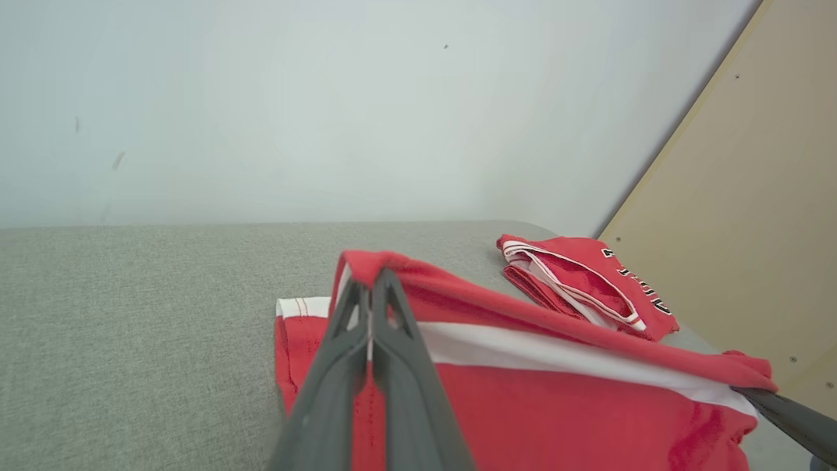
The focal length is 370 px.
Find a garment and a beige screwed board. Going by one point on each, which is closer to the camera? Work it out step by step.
Garment: at (569, 273), depth: about 40.4 cm
Beige screwed board: at (738, 224), depth: about 86.2 cm
Compare the depths: 40.4 < 86.2
Closer: garment
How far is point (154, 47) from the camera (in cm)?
33.4
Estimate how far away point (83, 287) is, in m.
0.224
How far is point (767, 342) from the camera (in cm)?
83.6
